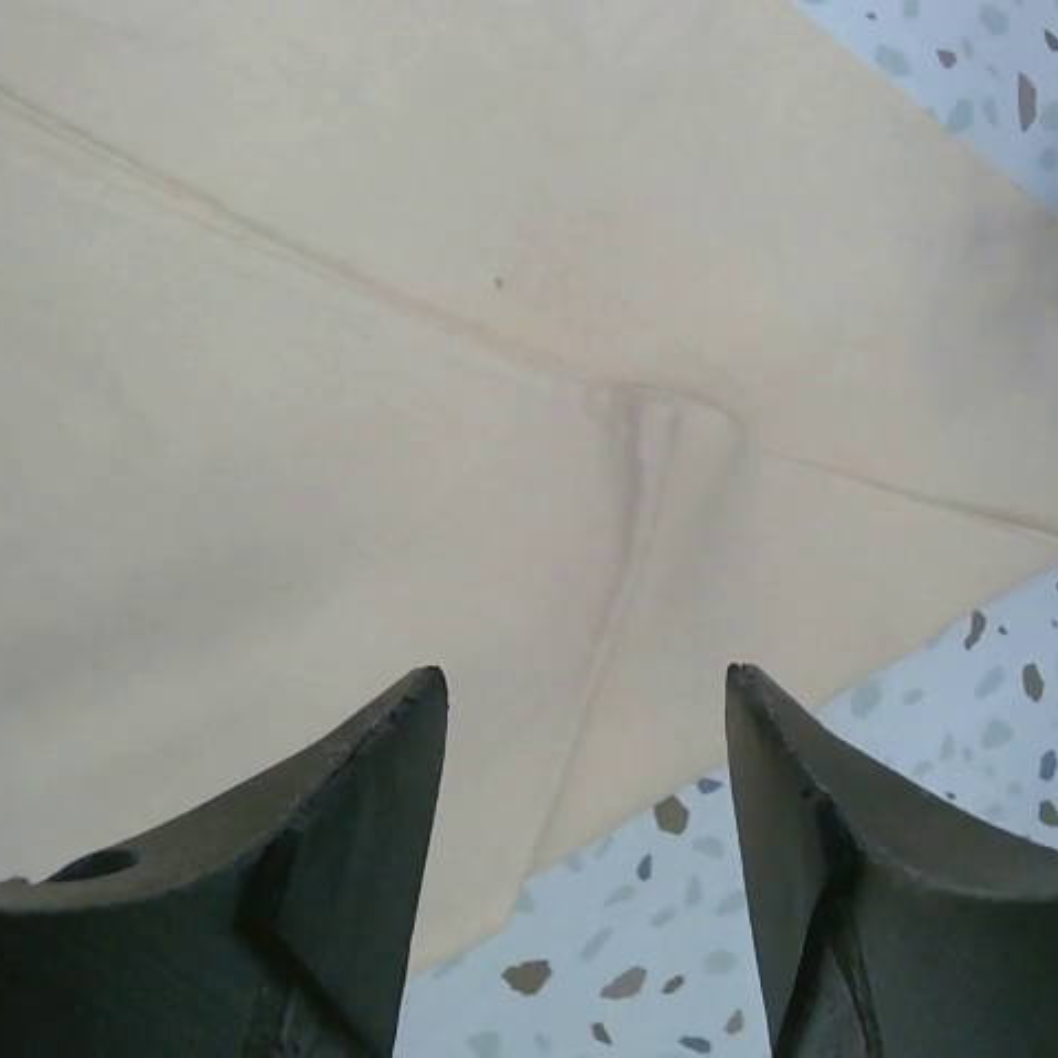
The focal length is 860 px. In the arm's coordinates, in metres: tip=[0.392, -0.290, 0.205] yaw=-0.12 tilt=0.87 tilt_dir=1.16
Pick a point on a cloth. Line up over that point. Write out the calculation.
Cloth: at (574, 353)
Where the gripper would land: (446, 589)
Error right in the image ≈ 0.050 m
Error up in the image ≈ 0.093 m
Image right, in the arm's axes = (cos(yaw), sin(yaw)) = (cos(-0.12), sin(-0.12)) = (0.993, -0.120)
Image up, in the arm's axes = (-sin(yaw), cos(yaw)) = (0.120, 0.993)
Move = error right × image right + error up × image up = 0.050 × (0.993, -0.120) + 0.093 × (0.120, 0.993) = (0.061, 0.086) m
Target = tip + move = (0.392, -0.290) + (0.061, 0.086) = (0.453, -0.204) m
Length of the move = √(0.061² + 0.086²) = 0.105 m
Lined up already (within 0.02 m)? 0.105 ≥ 0.02, so no
